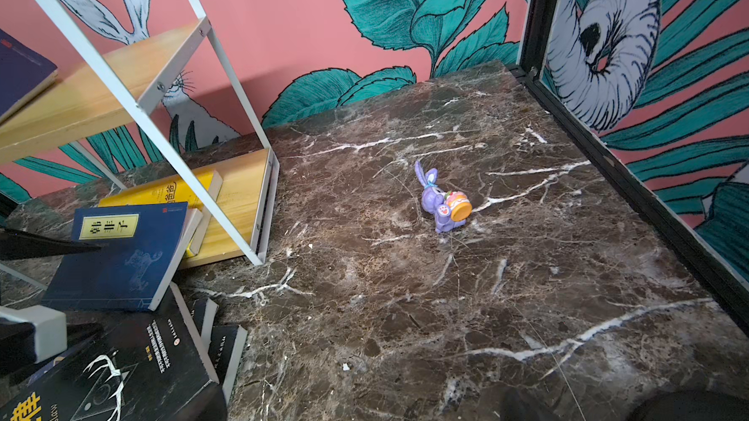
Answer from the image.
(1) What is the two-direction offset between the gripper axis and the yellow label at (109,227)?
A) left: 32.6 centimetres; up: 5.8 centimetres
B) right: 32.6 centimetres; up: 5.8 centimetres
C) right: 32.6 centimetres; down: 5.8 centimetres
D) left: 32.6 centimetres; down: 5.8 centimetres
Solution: D) left: 32.6 centimetres; down: 5.8 centimetres
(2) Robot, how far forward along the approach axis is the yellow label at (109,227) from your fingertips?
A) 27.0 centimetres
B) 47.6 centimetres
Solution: A) 27.0 centimetres
